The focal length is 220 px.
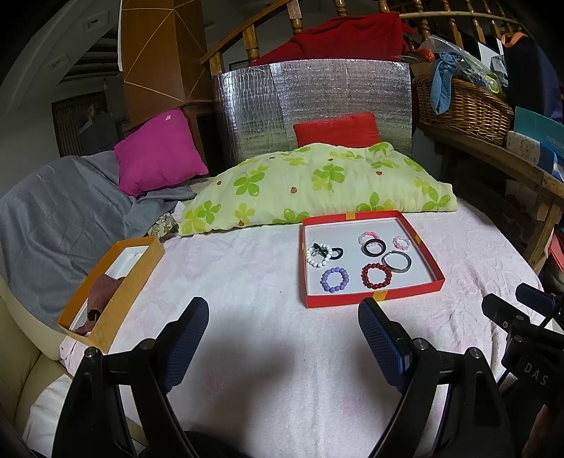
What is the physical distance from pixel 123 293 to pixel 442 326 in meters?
0.65

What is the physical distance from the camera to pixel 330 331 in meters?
0.32

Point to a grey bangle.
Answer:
(396, 261)

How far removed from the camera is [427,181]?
1.789 ft

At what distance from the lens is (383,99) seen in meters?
0.82

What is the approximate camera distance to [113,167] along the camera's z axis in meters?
0.72

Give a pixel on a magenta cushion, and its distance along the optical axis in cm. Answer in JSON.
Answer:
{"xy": [158, 151], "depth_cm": 72.5}

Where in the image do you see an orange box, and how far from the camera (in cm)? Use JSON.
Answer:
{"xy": [124, 301], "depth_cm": 39.6}

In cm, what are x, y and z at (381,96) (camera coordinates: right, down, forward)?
(50.0, -72.5, 81.2)

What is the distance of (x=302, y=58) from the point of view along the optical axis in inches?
30.13

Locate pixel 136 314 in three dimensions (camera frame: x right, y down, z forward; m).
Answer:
(-0.333, 0.165, 0.394)

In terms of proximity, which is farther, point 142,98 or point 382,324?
point 142,98

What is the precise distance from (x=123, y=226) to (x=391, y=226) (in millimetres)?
861

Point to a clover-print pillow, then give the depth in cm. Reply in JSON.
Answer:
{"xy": [317, 183], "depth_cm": 57.9}

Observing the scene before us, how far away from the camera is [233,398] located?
0.804ft

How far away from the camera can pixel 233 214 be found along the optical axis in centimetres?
60.1

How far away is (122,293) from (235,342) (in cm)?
30.4

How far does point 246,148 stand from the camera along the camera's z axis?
1102mm

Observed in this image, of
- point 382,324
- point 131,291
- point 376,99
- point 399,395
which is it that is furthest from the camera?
point 376,99

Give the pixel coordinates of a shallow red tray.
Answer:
(376,295)

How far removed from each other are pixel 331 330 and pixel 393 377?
270 millimetres

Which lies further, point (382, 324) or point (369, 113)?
point (369, 113)
